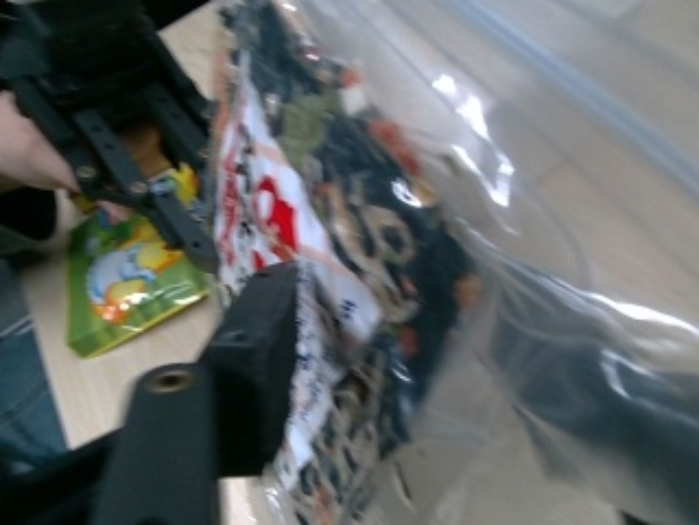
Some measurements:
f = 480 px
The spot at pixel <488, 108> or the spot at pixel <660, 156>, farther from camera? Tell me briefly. The spot at pixel <488, 108> is further away.
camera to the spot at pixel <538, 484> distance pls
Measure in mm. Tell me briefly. It's 198 mm away.
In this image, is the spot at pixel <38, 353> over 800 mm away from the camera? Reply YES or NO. NO.
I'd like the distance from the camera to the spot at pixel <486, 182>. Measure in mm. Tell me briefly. That's 306 mm.
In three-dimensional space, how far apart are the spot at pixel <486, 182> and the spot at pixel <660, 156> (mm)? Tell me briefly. Approximately 103 mm.
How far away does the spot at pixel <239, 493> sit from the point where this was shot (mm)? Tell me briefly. It's 228 mm away.
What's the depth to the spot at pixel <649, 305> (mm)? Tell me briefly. Approximately 231 mm.
